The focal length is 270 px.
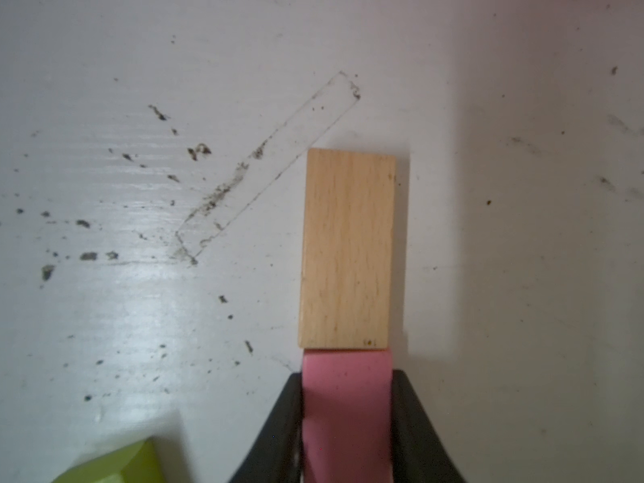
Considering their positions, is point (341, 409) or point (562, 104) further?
point (562, 104)

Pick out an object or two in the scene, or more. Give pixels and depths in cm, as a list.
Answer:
- pink block [346,422]: 8.2 cm
- plain wood block [348,248]: 8.5 cm

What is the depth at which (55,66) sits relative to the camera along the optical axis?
0.313 feet

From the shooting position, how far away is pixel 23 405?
3.74 inches

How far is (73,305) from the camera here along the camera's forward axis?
96 mm

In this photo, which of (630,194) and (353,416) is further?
(630,194)

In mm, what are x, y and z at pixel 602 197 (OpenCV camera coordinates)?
(119, -17, 106)

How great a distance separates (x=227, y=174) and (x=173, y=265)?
0.114ft

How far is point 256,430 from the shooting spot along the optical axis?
9.9 centimetres

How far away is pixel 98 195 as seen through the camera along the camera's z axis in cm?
9.6

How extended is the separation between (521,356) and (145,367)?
0.141m

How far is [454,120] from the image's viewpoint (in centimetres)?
10.3

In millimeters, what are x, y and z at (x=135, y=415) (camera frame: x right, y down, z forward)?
(-63, 55, 97)

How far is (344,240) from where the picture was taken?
3.34 inches

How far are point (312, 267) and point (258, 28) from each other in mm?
83

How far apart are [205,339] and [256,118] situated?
0.247 feet

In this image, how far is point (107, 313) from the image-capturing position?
97mm
